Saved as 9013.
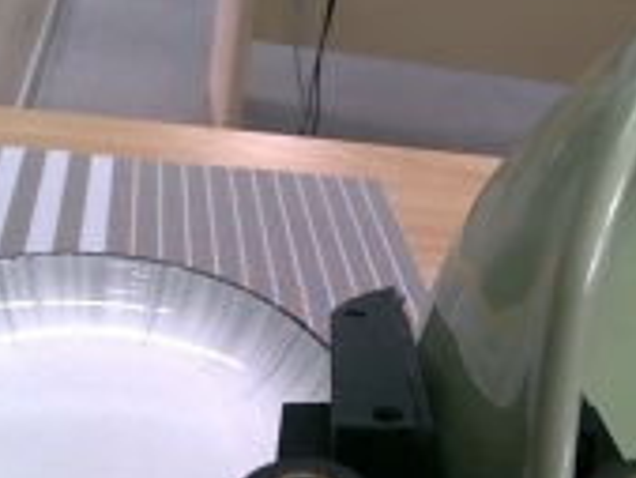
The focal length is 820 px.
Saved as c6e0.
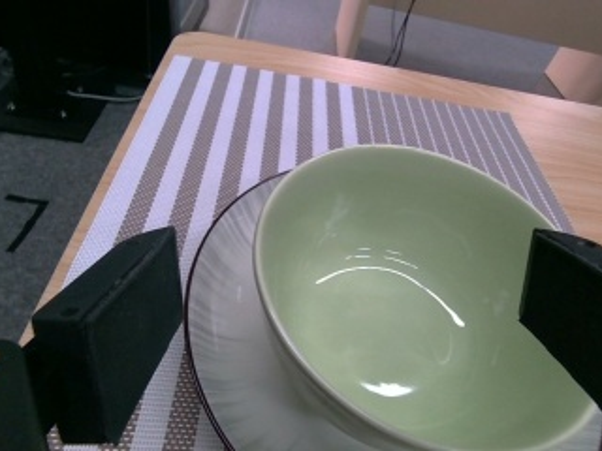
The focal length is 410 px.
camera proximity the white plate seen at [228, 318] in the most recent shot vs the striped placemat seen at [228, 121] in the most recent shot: The white plate.
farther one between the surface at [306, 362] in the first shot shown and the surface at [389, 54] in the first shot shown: The surface at [389, 54] in the first shot shown.
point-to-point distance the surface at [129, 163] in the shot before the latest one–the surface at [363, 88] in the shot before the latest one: 2007 mm.
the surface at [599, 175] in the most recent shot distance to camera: 329 mm.
